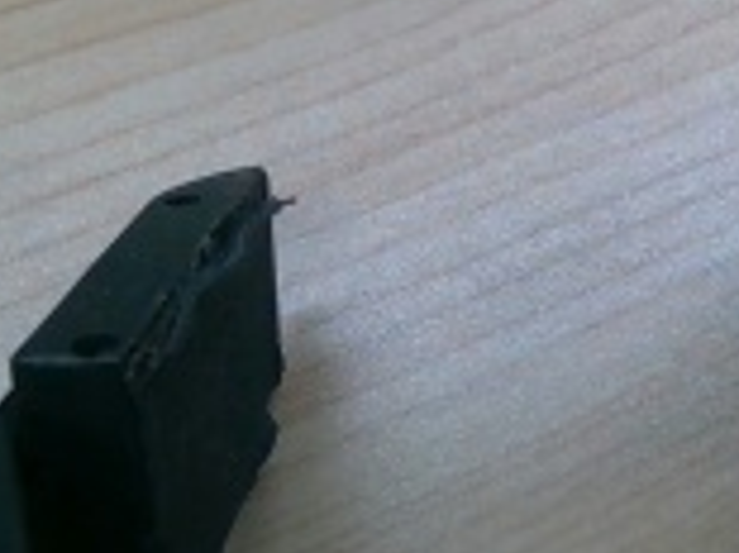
depth difference (the surface at [483, 445] farther than the surface at [193, 522]) = 1.2 inches
line length the surface at [603, 131] to the surface at [193, 522] = 2.7 inches
the surface at [50, 212] distance to camera = 4.8 inches
the surface at [350, 531] z distance from camera = 4.1 inches
measured depth of the surface at [693, 417] = 4.1 inches
the surface at [255, 502] → the surface at [483, 445] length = 0.9 inches
the surface at [255, 502] range from camera = 4.1 inches
